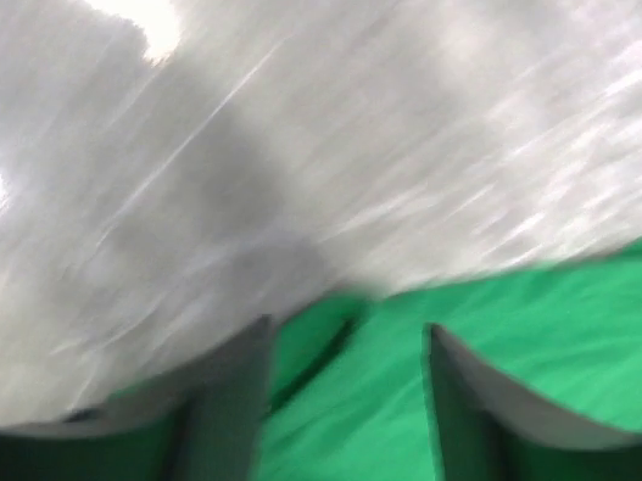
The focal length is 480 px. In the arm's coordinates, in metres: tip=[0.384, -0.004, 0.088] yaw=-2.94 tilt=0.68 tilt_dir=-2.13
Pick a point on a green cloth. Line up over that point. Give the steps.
Green cloth: at (590, 331)
Going straight down, the gripper lands at: (271, 253)
Error right in the picture ~ 0.220 m
Error up in the picture ~ -0.093 m
Picture right, in the arm's axes = (cos(yaw), sin(yaw)) = (cos(-2.94), sin(-2.94)) = (-0.980, -0.200)
Picture up, in the arm's axes = (-sin(yaw), cos(yaw)) = (0.200, -0.980)
Move = error right * picture right + error up * picture up = 0.220 * (-0.980, -0.200) + (-0.093) * (0.200, -0.980) = (-0.234, 0.047) m
Goal = tip + move = (0.384, -0.004) + (-0.234, 0.047) = (0.150, 0.043) m
Length of the move = sqrt((-0.234)**2 + 0.047**2) = 0.239 m
Lined up already (within 0.02 m)? 0.239 >= 0.02, so no
